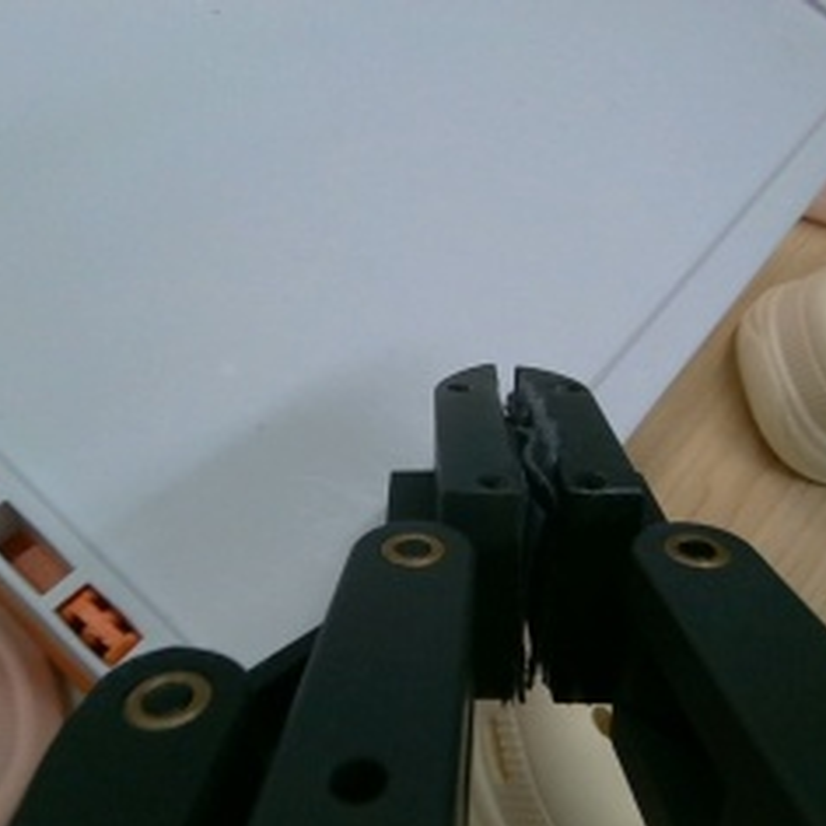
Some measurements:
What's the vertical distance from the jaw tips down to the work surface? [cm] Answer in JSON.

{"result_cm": 17.5}

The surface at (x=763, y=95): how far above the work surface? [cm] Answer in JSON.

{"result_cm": 17.0}

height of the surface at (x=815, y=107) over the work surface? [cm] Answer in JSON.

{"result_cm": 17.0}

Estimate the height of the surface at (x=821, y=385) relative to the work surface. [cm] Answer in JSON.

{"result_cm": 4.8}

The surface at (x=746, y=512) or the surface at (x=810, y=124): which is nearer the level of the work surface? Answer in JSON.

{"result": "surface at (x=746, y=512)"}

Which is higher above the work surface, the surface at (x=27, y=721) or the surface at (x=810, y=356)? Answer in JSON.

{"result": "surface at (x=810, y=356)"}

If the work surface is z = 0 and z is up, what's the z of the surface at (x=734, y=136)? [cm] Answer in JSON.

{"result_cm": 17.0}

